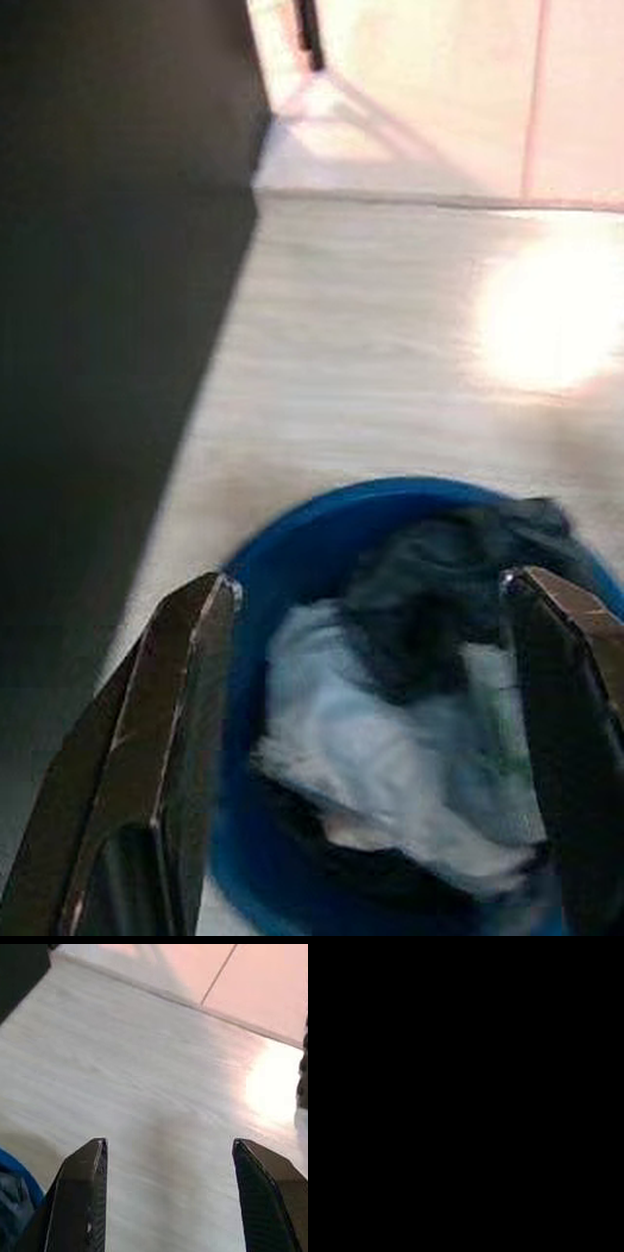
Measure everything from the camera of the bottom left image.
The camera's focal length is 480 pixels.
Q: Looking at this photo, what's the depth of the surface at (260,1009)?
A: About 0.964m.
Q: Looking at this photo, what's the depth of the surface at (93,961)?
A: About 1.023m.
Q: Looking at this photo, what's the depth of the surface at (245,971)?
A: About 1.012m.
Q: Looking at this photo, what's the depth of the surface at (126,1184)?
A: About 0.790m.
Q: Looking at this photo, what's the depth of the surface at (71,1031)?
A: About 0.936m.
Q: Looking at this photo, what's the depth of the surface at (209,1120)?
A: About 0.849m.
